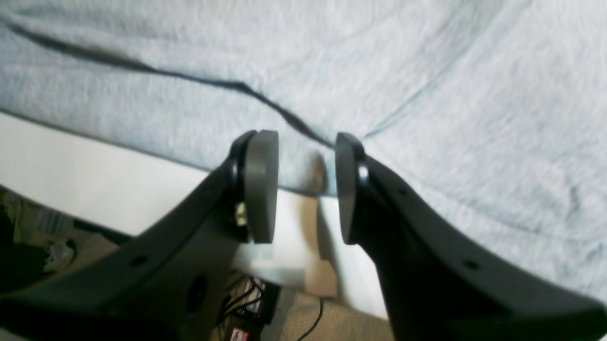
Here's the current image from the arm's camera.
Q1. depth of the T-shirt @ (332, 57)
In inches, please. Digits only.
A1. 5.8

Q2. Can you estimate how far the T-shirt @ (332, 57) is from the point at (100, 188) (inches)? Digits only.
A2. 6.4

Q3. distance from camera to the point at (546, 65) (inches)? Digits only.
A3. 5.7

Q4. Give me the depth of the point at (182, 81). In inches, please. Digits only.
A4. 6.3

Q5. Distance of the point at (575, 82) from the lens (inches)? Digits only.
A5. 5.6

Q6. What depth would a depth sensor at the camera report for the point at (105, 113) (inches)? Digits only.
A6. 6.4

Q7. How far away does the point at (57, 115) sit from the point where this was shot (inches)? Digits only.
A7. 6.5

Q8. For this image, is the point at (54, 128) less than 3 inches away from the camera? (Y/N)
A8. N

